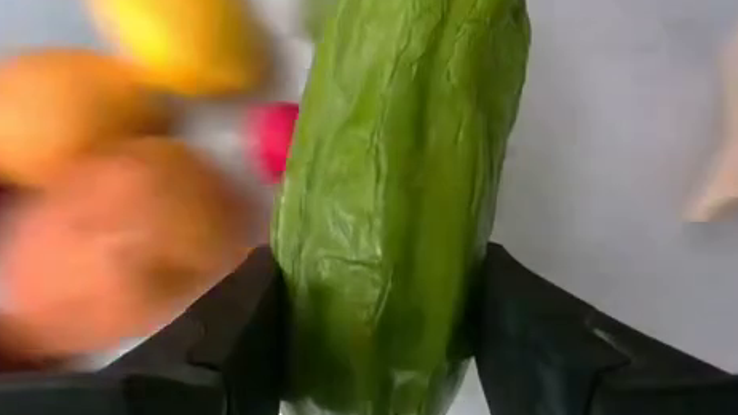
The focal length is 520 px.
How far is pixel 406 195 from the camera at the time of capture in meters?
0.08

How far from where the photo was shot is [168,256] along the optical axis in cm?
14.9

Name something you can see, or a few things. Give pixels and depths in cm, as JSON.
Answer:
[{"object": "long green vegetable", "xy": [396, 177], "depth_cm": 7.8}]

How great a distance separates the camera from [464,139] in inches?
3.15

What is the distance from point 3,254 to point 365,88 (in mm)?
154

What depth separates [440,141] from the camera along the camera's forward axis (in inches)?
3.13

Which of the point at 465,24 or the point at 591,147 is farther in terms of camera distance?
the point at 591,147

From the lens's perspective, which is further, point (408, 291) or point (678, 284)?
point (678, 284)

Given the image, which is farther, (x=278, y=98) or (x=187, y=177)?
(x=278, y=98)

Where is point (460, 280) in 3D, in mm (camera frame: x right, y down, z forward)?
(14, 11, 84)

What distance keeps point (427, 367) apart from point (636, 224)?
0.12 metres

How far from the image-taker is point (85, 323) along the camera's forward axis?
0.15 metres

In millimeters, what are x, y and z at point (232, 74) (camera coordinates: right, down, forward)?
(-50, -49, 184)

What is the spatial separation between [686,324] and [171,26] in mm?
195

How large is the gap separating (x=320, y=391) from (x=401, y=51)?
5.5cm

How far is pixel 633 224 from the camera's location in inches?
7.00

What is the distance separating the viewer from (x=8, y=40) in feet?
0.83

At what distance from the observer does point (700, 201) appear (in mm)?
171
